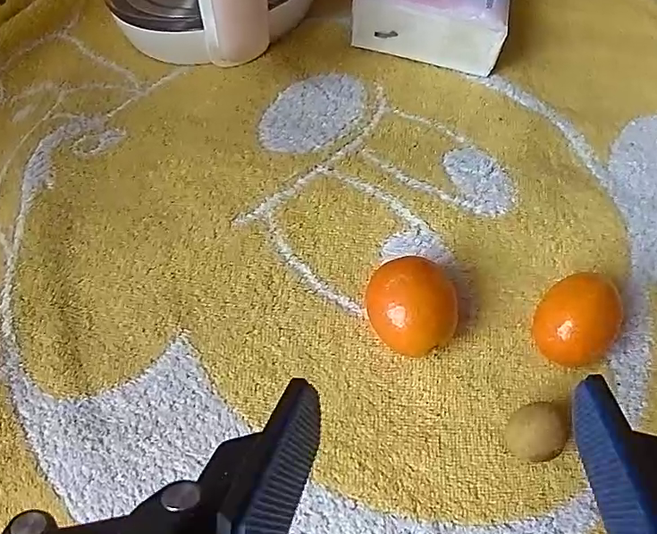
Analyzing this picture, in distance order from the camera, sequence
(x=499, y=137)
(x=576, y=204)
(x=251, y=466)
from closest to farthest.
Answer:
(x=251, y=466)
(x=576, y=204)
(x=499, y=137)

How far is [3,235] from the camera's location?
0.254 m

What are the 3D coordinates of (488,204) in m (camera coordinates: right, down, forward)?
(0.079, -0.031, 0.263)

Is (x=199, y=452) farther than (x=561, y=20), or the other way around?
(x=561, y=20)

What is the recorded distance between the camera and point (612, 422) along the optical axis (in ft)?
0.305

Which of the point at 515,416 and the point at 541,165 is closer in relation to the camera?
the point at 515,416

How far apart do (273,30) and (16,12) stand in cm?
19.8

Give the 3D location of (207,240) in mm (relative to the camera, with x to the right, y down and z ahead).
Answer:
(-58, -12, 258)

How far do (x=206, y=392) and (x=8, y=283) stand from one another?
0.390 ft

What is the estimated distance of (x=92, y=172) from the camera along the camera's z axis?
0.274 metres

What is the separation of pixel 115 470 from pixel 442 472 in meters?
0.136

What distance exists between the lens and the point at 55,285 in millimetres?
245

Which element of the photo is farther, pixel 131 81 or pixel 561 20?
pixel 561 20

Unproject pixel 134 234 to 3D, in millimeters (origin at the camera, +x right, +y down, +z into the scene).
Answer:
(-96, -15, 259)

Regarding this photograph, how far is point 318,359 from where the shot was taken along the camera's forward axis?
0.235 meters

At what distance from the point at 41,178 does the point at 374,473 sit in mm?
224

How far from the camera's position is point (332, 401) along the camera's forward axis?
0.741 ft

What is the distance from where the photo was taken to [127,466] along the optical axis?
0.692 ft

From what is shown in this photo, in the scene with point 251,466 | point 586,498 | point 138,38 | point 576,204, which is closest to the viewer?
point 251,466

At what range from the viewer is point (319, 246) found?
0.258m

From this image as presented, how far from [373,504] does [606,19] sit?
1.234 feet

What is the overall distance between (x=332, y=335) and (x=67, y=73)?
248 mm

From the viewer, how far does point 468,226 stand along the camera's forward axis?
25.9 cm
